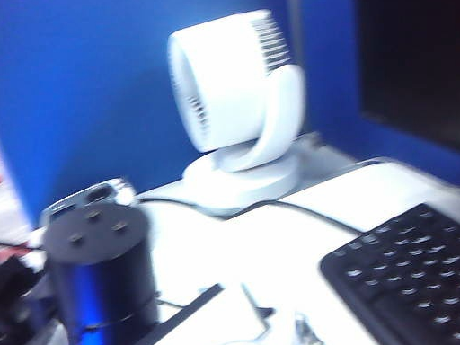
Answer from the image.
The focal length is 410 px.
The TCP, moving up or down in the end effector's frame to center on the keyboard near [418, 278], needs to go 0.210 metres down.
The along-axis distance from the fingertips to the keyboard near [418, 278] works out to 0.215 metres.
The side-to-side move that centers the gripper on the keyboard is 0.194 metres to the right.
